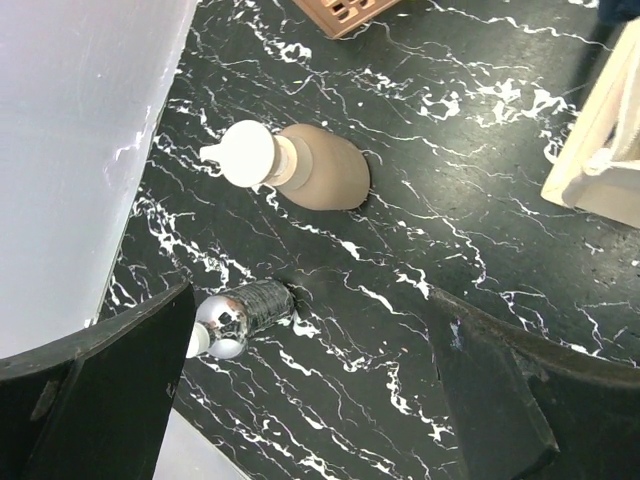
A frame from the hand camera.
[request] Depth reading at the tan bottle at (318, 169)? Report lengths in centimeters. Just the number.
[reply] 34.1
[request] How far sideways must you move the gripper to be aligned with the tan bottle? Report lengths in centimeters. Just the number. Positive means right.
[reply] +0.5
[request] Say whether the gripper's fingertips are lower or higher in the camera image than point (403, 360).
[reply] higher
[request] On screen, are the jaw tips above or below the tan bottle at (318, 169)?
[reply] below
